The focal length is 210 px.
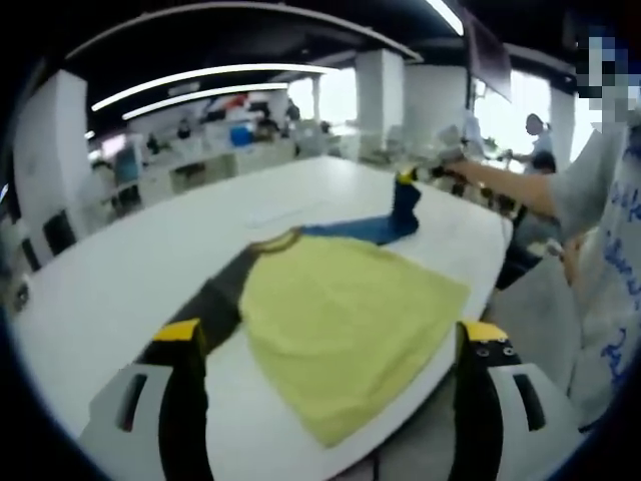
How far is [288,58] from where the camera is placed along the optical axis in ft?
13.155

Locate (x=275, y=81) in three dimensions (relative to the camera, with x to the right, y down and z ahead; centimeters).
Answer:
(-165.3, -482.0, 532.0)

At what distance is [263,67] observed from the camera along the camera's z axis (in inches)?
155.29

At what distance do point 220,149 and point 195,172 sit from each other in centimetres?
281.5

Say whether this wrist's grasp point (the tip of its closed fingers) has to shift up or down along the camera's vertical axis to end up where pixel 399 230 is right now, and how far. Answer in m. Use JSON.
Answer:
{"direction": "up", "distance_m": 0.060}

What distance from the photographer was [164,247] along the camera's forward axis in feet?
1.645

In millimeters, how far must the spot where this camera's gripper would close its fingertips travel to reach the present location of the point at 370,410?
192

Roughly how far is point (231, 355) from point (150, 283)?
0.310m

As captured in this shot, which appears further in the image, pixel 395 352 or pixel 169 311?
pixel 169 311

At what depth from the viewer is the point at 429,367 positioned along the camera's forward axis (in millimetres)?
241

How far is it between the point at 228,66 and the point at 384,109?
12.314 feet

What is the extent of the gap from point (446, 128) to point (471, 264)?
317 mm

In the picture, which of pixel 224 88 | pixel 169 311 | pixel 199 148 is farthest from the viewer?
pixel 224 88

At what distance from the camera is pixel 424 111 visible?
4084mm

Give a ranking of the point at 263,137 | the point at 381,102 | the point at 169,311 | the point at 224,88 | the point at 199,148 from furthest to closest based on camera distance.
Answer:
1. the point at 224,88
2. the point at 381,102
3. the point at 263,137
4. the point at 199,148
5. the point at 169,311

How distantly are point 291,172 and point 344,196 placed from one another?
1.372 ft

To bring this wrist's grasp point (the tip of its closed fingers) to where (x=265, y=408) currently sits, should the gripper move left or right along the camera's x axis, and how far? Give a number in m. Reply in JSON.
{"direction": "left", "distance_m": 0.078}

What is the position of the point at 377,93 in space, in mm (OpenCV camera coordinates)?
(1019, -2939, 3669)

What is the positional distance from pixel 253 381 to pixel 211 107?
6.734 m

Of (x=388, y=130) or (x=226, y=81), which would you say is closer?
(x=388, y=130)

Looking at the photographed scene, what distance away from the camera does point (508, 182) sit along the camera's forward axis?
0.316 metres

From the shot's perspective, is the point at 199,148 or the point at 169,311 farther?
the point at 199,148

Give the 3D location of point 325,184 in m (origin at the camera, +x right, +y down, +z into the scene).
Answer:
(-0.014, -0.209, 0.882)

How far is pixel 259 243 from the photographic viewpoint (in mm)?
516

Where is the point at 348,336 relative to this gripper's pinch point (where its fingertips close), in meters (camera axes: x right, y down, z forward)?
(0.033, 0.105, 0.176)

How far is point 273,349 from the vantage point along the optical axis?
27.5 centimetres

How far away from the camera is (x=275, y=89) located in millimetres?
5305
